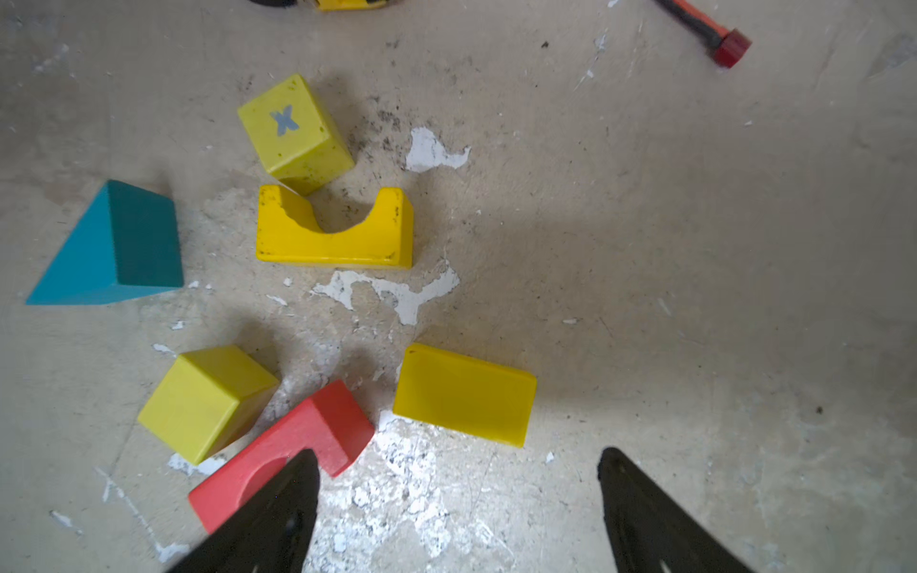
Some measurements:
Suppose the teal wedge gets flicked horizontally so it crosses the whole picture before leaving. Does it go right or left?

Right

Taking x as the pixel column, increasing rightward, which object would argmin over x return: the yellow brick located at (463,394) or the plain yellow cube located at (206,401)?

The plain yellow cube

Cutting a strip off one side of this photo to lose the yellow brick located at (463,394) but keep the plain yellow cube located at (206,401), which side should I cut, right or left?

Right

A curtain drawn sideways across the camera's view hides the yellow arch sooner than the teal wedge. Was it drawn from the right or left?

Right

